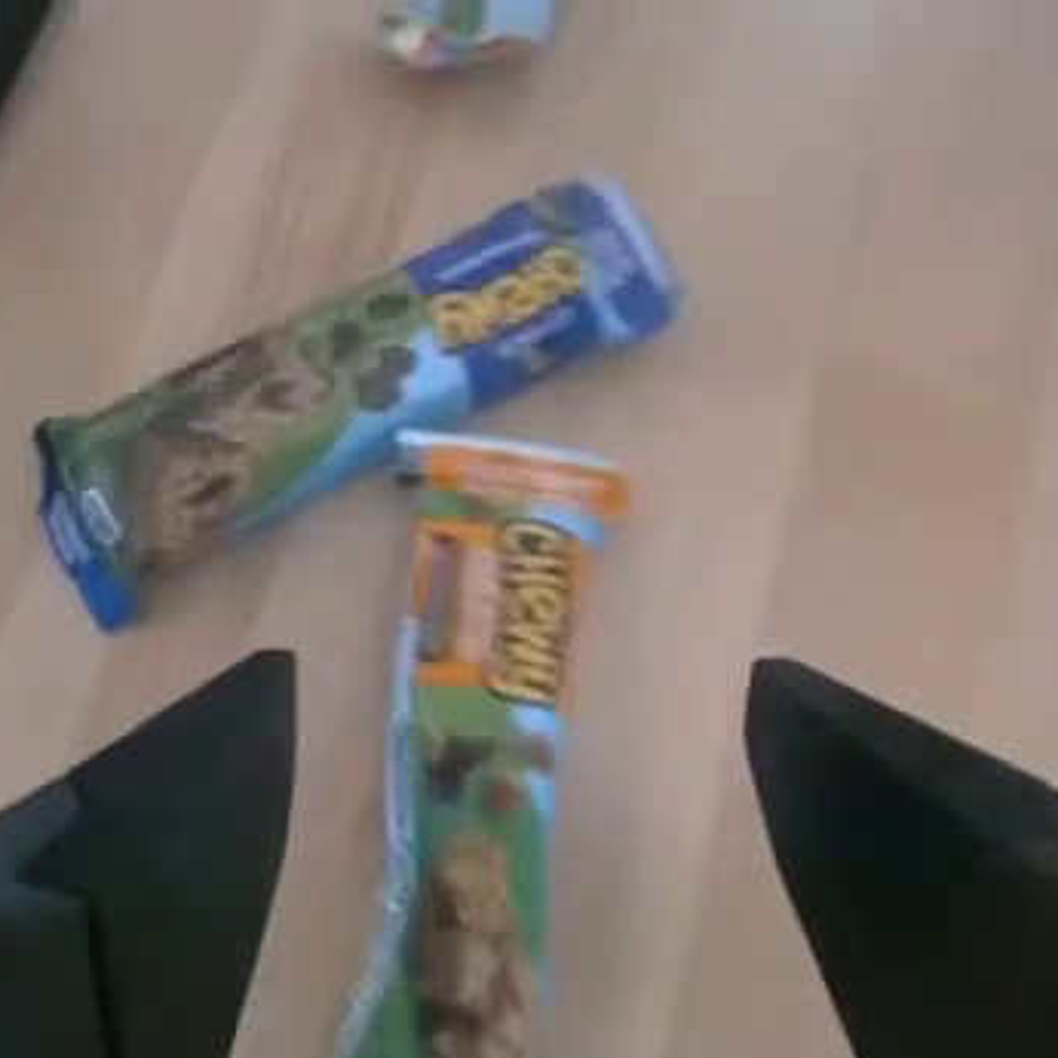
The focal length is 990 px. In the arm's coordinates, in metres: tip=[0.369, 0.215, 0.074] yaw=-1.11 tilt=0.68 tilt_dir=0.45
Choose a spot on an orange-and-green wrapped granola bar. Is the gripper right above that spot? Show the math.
Orange-and-green wrapped granola bar: at (479, 768)
Spot straight below the gripper: (490, 776)
Error right in the image: about -0.002 m
Error up in the image: about 0.001 m
Image right, in the arm's axes = (cos(yaw), sin(yaw)) = (cos(-1.11), sin(-1.11)) = (0.445, -0.896)
Image up, in the arm's axes = (-sin(yaw), cos(yaw)) = (0.896, 0.445)
Move = error right * image right + error up * image up = -0.002 * (0.445, -0.896) + 0.001 * (0.896, 0.445) = (0.000, 0.002) m
Target = tip + move = (0.369, 0.215) + (0.000, 0.002) = (0.369, 0.217) m
Length of the move = sqrt(0.000^2 + 0.002^2) = 0.002 m
Lined up (within 0.02 m)? 0.002 < 0.02, so yes
